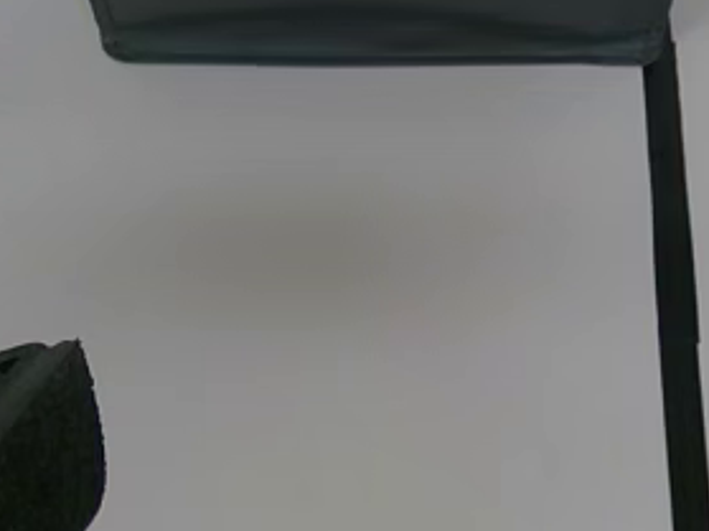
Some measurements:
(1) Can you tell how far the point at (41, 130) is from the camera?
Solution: 537 mm
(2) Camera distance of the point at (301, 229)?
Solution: 498 mm
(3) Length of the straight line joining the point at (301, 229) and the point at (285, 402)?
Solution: 89 mm
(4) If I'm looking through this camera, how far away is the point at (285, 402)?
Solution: 457 mm
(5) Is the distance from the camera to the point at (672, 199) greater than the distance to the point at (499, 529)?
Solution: yes
